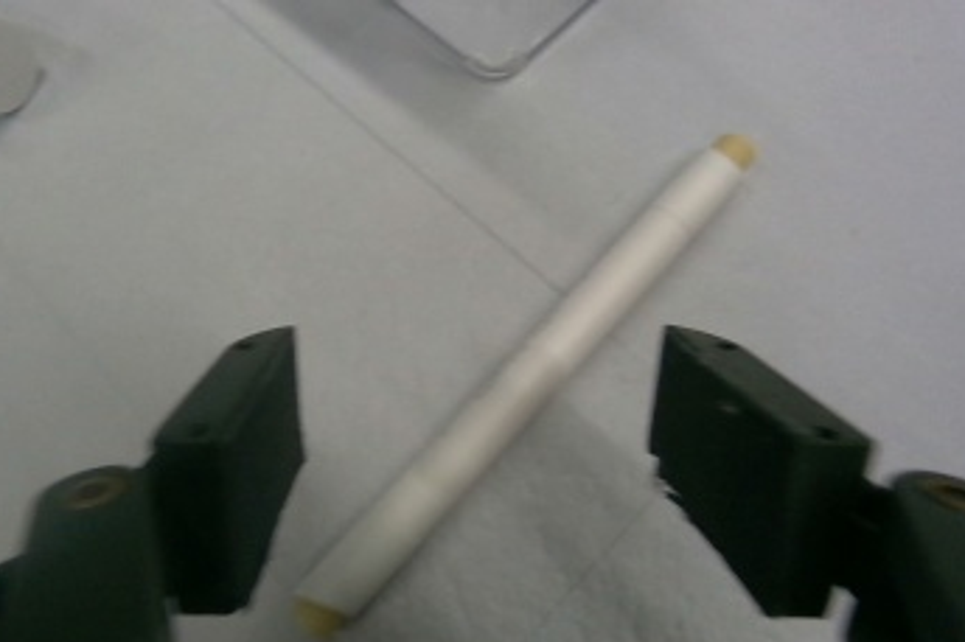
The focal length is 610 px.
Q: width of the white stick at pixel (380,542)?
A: Something like 0.012 metres.
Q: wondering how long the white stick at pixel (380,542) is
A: It's about 0.156 metres long.
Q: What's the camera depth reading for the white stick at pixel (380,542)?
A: Its depth is about 0.135 metres.
